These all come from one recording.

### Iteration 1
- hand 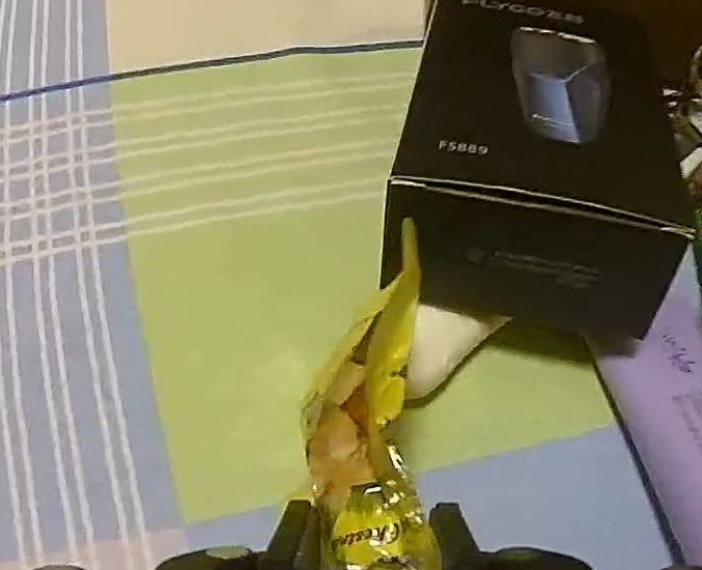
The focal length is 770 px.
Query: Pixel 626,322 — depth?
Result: Close to 0.212 metres.

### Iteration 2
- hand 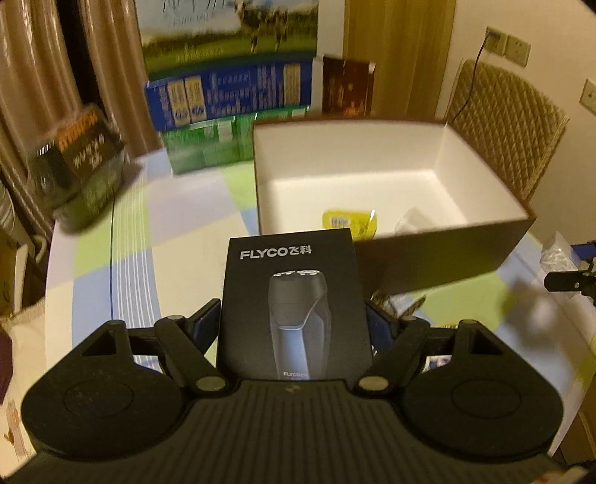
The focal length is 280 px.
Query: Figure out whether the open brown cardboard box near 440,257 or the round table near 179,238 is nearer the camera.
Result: The open brown cardboard box is nearer the lens.
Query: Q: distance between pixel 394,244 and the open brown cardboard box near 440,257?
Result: My estimate is 0.077 metres.
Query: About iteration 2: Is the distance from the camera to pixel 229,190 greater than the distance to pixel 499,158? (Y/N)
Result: N

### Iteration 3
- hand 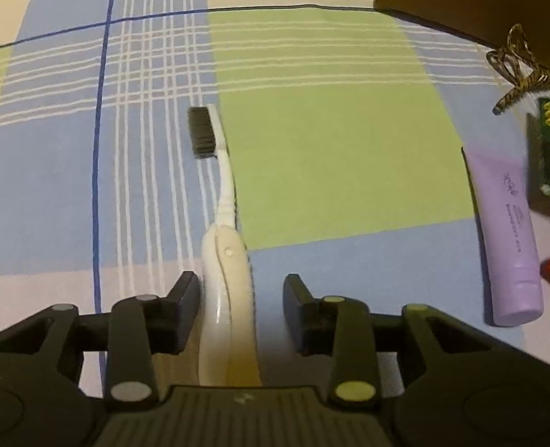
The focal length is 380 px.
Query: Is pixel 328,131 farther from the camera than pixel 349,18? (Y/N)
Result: N
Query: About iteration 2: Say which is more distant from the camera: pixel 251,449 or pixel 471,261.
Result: Pixel 471,261 is further.

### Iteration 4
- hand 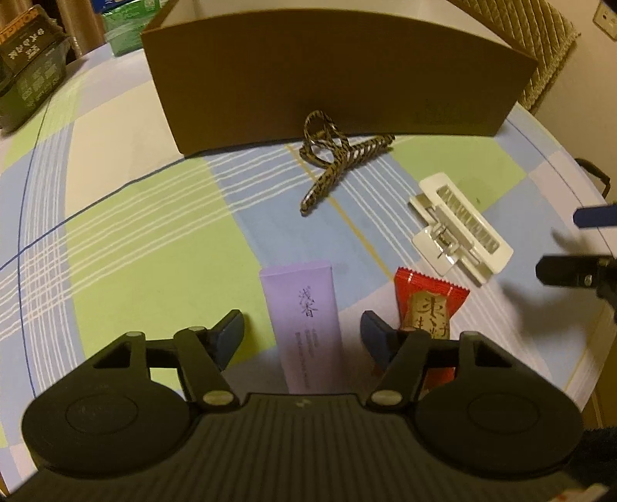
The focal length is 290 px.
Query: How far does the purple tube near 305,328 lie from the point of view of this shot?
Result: 0.134 metres.
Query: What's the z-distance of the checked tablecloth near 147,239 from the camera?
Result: Depth: 0.194 metres.
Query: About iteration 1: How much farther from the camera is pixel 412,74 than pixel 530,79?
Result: Around 0.071 metres, I think.
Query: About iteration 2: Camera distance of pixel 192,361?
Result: Pixel 192,361 sits about 0.069 metres away.
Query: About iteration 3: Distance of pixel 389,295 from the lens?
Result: Estimated at 0.187 metres.
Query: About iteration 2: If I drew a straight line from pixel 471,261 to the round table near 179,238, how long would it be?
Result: Around 0.399 metres, point to point.
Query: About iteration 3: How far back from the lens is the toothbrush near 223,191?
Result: Estimated at 0.193 metres.
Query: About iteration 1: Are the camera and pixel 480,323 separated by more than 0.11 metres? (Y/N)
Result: Y
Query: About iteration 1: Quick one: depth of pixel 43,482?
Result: Roughly 0.199 metres.
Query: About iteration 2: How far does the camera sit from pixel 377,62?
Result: It's roughly 0.668 metres from the lens.
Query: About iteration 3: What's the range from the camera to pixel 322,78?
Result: About 0.228 metres from the camera.
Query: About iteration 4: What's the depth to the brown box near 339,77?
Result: It's about 0.186 metres away.
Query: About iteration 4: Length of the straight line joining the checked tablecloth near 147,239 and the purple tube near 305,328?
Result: My estimate is 0.140 metres.
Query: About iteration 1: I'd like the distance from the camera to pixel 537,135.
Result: It's 0.208 metres away.
